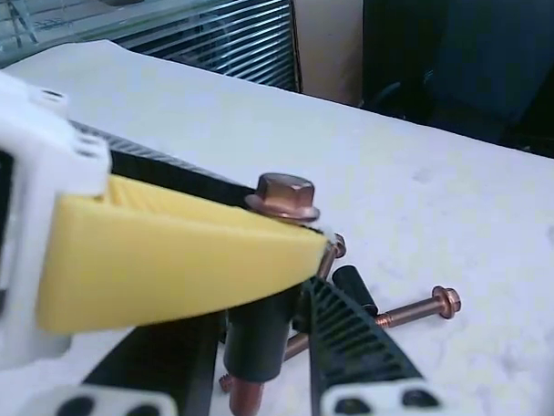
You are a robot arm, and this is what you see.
the copper-coloured flanged bolt at pixel column 286, row 198 z-depth (metres): 0.12
the black cylindrical sleeve at pixel column 255, row 350 z-depth (metres): 0.12
pixel column 134, row 169 z-depth (metres): 0.13
pixel column 545, row 191 z-depth (metres): 0.36
pixel column 12, row 333 z-depth (metres): 0.07
pixel column 385, row 266 z-depth (metres): 0.29
closer to camera (pixel column 90, row 242 vs pixel column 205, row 73): pixel column 90, row 242
pixel column 128, row 19 depth estimate (metres): 0.85
